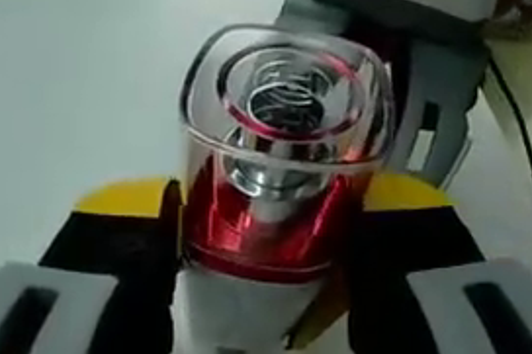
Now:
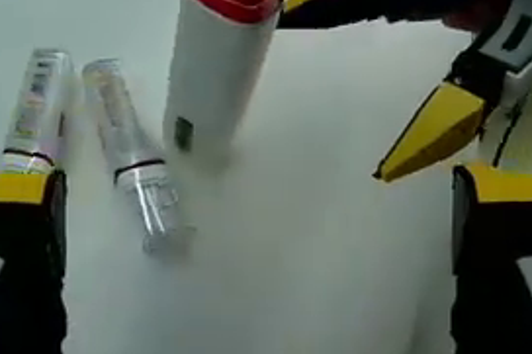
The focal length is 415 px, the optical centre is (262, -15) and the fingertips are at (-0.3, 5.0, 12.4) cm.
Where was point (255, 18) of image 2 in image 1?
[305, 277]
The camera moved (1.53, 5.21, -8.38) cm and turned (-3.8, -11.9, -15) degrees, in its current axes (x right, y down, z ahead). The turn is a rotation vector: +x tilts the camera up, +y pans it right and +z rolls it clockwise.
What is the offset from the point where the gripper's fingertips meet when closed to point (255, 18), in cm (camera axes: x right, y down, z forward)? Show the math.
Same point in image 1: (305, 277)
Lens distortion: too large to triangulate
Depth ≈ 17.1 cm
Right of the camera = (x - centre x) × depth / focal length = (255 - 262) × 17.1 / 415 = -0.3 cm
Down from the camera = (y - centre y) × depth / focal length = (18 - (-15)) × 17.1 / 415 = 1.4 cm
Offset = (right, down, depth) - fingertips = (-0.3, 1.4, 17.1) - (-0.3, 5.0, 12.4) = (0.0, -3.6, 4.7) cm
If I closed now, would that point be between the fingertips? no
